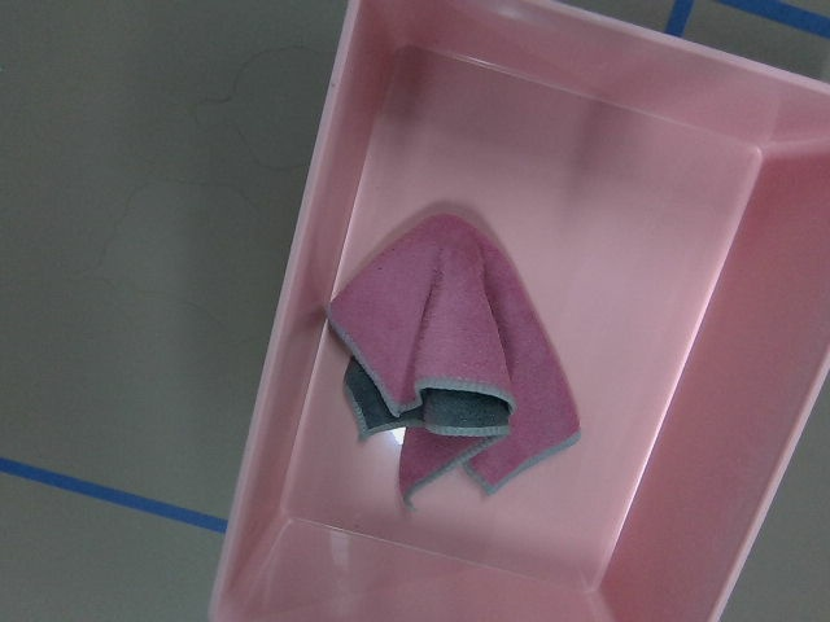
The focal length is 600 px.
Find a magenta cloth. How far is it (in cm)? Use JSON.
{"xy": [436, 316], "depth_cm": 31.1}
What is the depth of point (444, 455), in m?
0.357
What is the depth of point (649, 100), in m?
0.322
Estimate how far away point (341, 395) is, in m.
0.377
